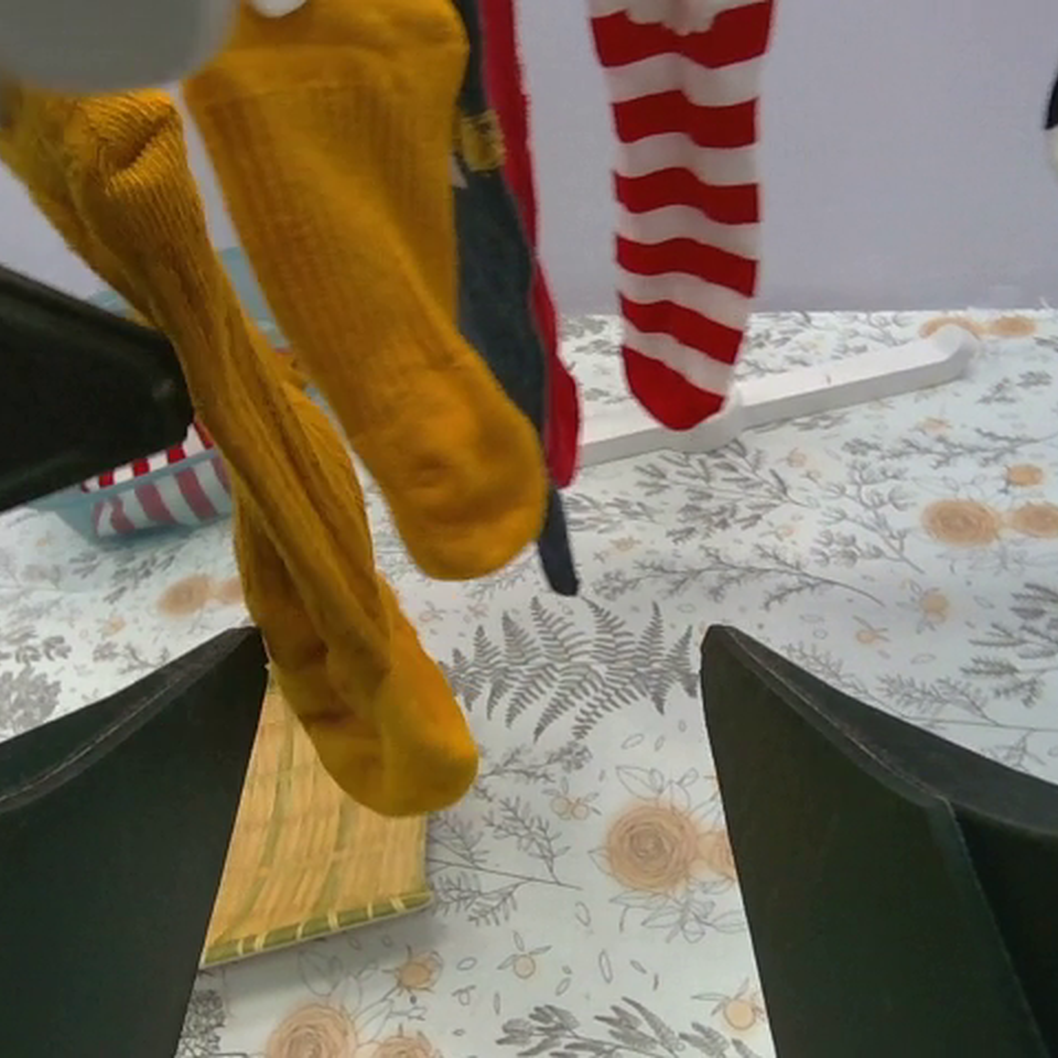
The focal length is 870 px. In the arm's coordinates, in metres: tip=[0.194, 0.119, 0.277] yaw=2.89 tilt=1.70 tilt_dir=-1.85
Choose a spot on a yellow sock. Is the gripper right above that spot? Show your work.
Yellow sock: at (102, 164)
Going straight down, the gripper lands: below the picture
Error right in the picture ≈ -0.024 m
Error up in the picture ≈ 0.006 m
Picture right, in the arm's axes = (cos(yaw), sin(yaw)) = (cos(2.89), sin(2.89)) = (-0.969, 0.249)
Picture up, in the arm's axes = (-sin(yaw), cos(yaw)) = (-0.249, -0.969)
Move = error right * picture right + error up * picture up = -0.024 * (-0.969, 0.249) + 0.006 * (-0.249, -0.969) = (0.022, -0.012) m
Goal = tip + move = (0.194, 0.119) + (0.022, -0.012) = (0.216, 0.107) m
Distance to move = sqrt(0.022^2 + (-0.012)^2) = 0.025 m
Lined up (within 0.02 m)? 0.025 >= 0.02, so no
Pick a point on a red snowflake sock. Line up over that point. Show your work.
Red snowflake sock: at (679, 60)
Going straight down, the gripper lands: below the picture
Error right in the picture ≈ 0.071 m
Error up in the picture ≈ 0.222 m
Picture right, in the arm's axes = (cos(yaw), sin(yaw)) = (cos(2.89), sin(2.89)) = (-0.969, 0.249)
Picture up, in the arm's axes = (-sin(yaw), cos(yaw)) = (-0.249, -0.969)
Move = error right * picture right + error up * picture up = 0.071 * (-0.969, 0.249) + 0.222 * (-0.249, -0.969) = (-0.124, -0.197) m
Goal = tip + move = (0.194, 0.119) + (-0.124, -0.197) = (0.070, -0.078) m
Distance to move = sqrt((-0.124)^2 + (-0.197)^2) = 0.233 m
Lined up before the move (within 0.02 m)? 0.233 >= 0.02, so no
